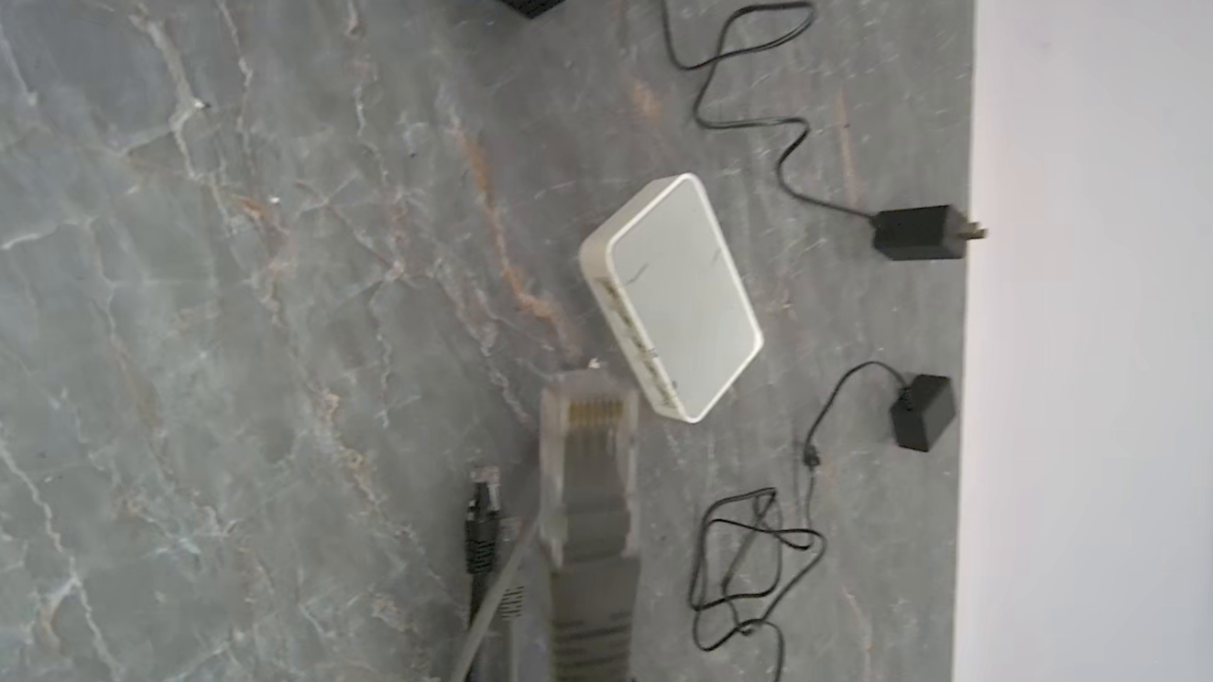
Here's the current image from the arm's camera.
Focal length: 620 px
**Question:** Which is nearer to us in this shot, the small white box or the plug at pixel (926, 233)?
**Answer:** small white box

**Question:** Let me know the length of the small white box. Use m. A rough figure will do. Just the number.
**Answer:** 0.11

